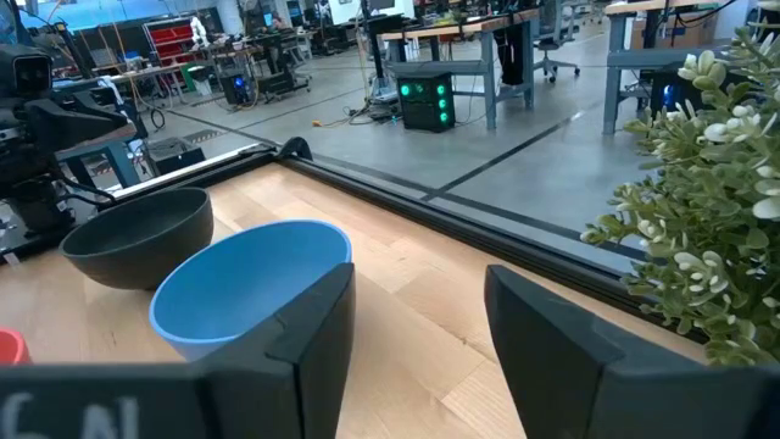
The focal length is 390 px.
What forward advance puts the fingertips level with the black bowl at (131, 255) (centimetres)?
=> 23.5 cm.
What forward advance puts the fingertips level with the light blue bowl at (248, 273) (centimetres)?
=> 21.5 cm.
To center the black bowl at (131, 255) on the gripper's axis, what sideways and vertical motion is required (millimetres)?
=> 255 mm to the left / 108 mm down.
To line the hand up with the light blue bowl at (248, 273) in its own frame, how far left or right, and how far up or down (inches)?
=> 5.4 in to the left / 4.5 in down.
